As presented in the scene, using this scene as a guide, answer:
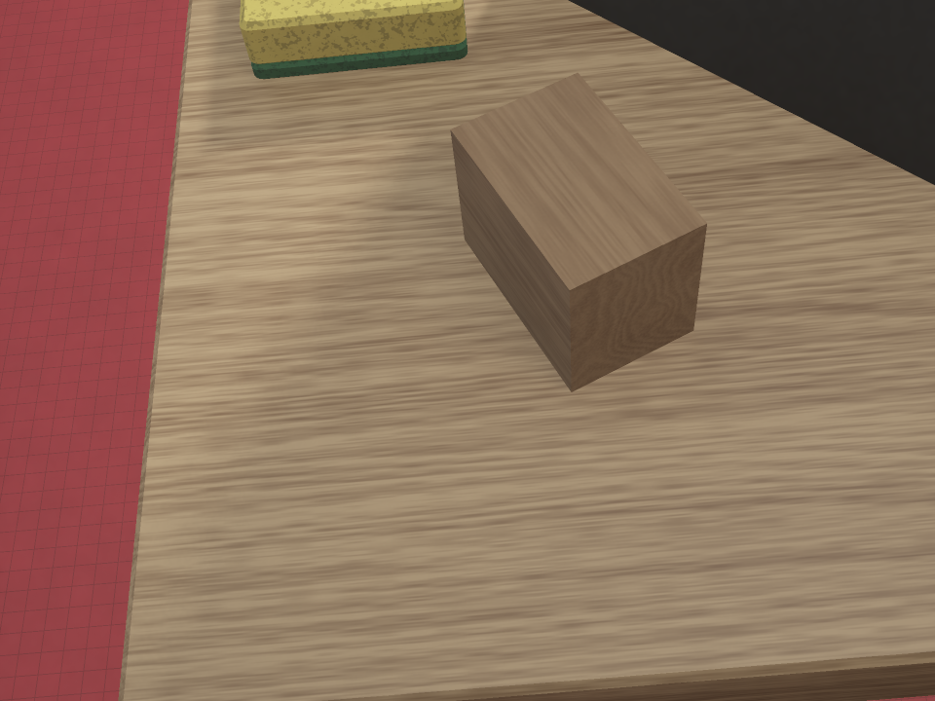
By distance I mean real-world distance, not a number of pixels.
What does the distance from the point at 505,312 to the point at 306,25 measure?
0.395 ft

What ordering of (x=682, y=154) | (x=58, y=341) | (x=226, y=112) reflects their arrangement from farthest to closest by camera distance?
(x=58, y=341) → (x=226, y=112) → (x=682, y=154)

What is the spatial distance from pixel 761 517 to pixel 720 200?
106mm

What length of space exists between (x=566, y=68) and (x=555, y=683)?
0.683 feet

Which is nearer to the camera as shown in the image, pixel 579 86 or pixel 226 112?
pixel 579 86

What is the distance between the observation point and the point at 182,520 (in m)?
0.334

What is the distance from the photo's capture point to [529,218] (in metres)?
0.320

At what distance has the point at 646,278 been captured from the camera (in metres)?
0.320

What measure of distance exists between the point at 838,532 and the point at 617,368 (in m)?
0.073

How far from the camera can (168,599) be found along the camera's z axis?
1.055 ft

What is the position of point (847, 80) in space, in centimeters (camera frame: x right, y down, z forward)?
(11.3, -8.0, 37.1)

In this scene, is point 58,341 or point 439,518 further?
point 58,341

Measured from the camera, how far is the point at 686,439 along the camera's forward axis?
1.101 feet

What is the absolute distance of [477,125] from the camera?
34.0 cm

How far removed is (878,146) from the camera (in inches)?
15.01

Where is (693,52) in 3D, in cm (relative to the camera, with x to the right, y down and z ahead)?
(7.4, -9.7, 40.8)

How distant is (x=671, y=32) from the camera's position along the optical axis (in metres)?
0.409

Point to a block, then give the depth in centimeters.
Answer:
(579, 229), 31.7 centimeters
